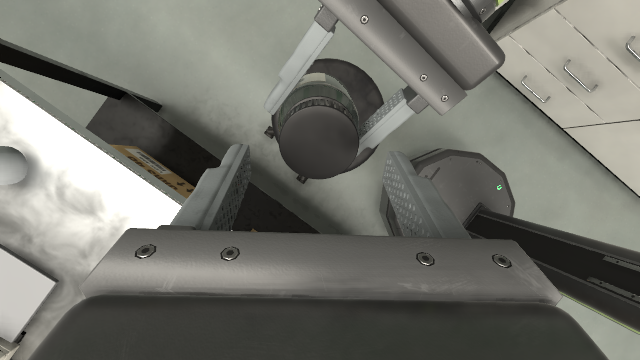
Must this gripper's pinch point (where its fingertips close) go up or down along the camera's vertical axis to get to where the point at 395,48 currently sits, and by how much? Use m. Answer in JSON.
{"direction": "up", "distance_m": 0.067}

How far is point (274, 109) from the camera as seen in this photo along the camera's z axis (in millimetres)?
212

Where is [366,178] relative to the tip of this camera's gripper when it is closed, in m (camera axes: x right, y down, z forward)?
(0.230, 0.003, 1.196)

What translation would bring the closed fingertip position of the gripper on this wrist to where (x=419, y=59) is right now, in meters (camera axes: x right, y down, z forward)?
(0.060, -0.062, 0.001)

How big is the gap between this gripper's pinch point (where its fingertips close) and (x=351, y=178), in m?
1.201

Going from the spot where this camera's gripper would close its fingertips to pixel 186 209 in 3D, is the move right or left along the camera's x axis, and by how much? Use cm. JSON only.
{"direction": "left", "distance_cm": 4.9}

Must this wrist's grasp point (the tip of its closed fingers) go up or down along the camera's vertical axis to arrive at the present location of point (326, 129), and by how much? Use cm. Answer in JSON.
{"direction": "up", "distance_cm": 2.3}

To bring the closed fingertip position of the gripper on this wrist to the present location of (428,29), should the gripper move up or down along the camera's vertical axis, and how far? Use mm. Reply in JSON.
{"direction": "up", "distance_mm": 74}

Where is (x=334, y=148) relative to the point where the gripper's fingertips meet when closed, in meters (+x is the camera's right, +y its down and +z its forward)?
(0.011, -0.011, 0.022)

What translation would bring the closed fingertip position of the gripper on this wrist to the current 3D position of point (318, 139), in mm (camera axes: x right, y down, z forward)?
(0, -17, 19)

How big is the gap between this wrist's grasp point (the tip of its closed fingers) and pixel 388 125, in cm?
7.6

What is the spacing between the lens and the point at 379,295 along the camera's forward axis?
6.3cm

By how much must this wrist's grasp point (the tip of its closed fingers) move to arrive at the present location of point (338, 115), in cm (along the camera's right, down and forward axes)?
(1.3, -3.1, 1.1)

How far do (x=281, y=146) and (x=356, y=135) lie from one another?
1.98 inches

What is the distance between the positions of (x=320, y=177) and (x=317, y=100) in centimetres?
5.3

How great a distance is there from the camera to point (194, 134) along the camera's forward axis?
1285 mm

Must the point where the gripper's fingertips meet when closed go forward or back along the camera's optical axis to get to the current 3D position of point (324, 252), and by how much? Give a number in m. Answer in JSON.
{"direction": "back", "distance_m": 0.091}

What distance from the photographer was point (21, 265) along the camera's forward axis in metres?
0.405

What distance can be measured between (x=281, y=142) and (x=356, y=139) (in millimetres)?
50

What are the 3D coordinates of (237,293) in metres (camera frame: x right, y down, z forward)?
(-0.018, 0.025, 0.062)
